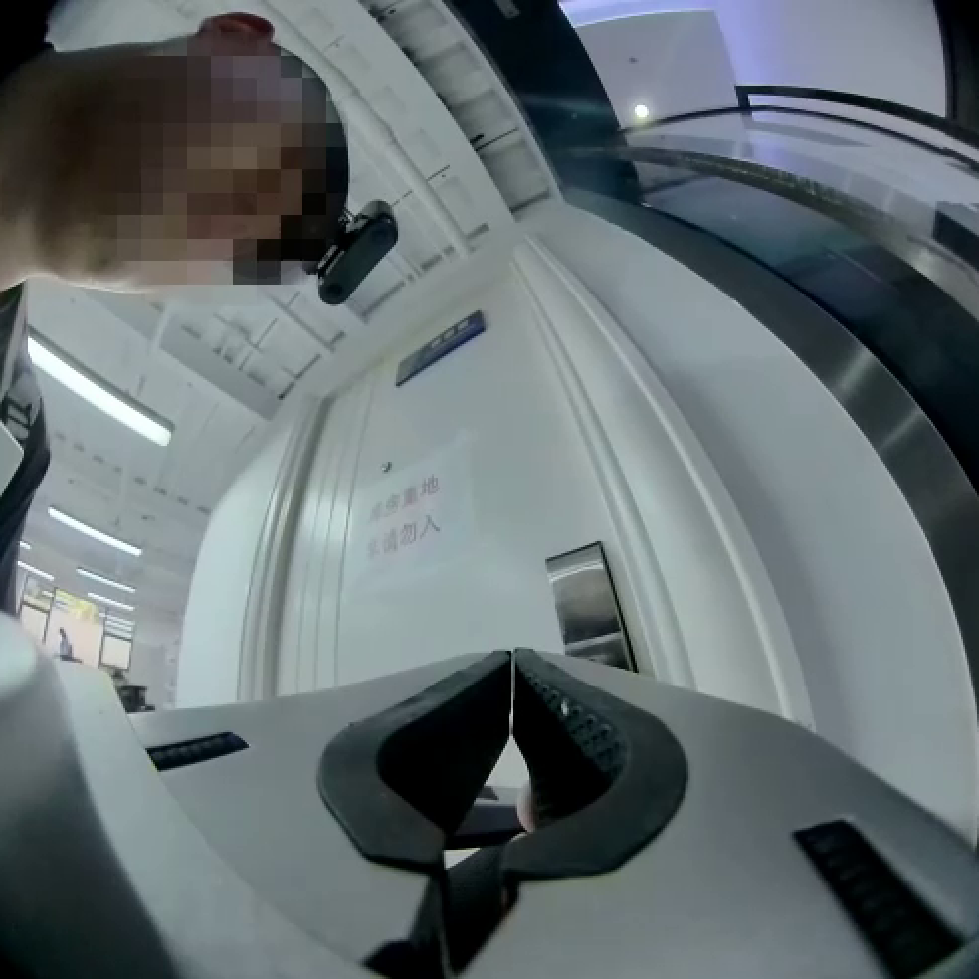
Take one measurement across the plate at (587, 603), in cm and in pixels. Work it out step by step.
Actual size ≈ 6.7 cm
Edges: (558, 622), (620, 605)
Size in pixels = √((620 - 558)² + (622 - 605)²) = 64 px
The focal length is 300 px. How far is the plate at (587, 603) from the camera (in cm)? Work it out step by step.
Distance from the camera = focal length × actual size / size in pixels = 300 × 6.7 / 64 = 31.4 cm
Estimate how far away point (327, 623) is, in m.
0.509
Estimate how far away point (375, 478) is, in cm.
61.0
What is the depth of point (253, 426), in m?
1.590
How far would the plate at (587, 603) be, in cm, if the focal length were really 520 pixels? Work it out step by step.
Distance from the camera = focal length × actual size / size in pixels = 520 × 6.7 / 64 = 54.4 cm
